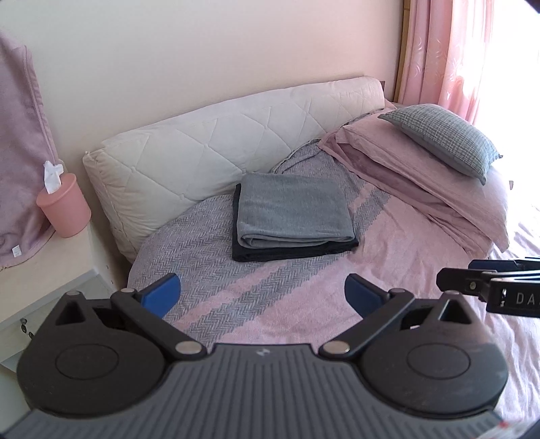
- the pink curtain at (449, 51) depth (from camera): 41 in
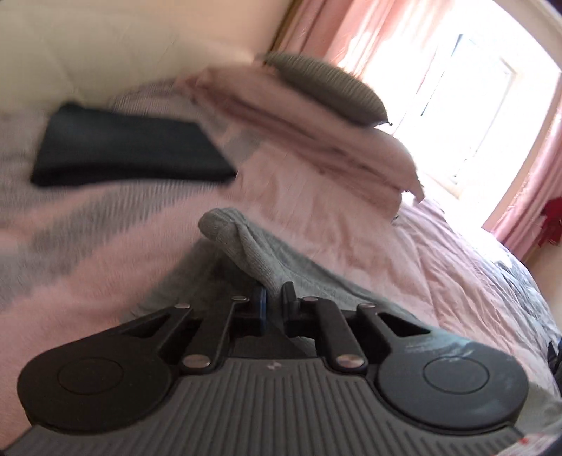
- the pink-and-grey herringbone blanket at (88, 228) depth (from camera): 9 in
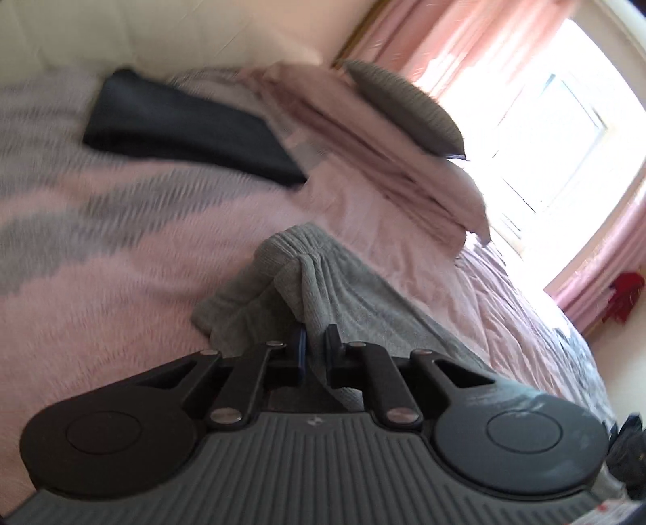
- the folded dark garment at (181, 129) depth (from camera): 13 in
